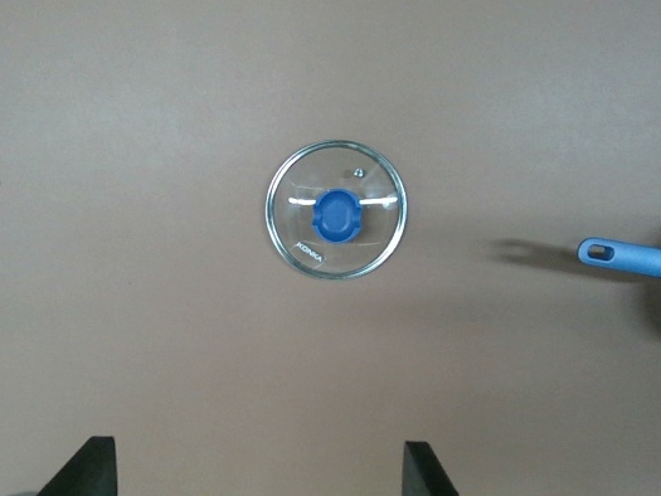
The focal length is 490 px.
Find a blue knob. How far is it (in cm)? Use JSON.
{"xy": [339, 210], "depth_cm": 55.2}
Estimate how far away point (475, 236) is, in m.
0.607
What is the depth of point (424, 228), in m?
0.607
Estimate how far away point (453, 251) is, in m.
0.612
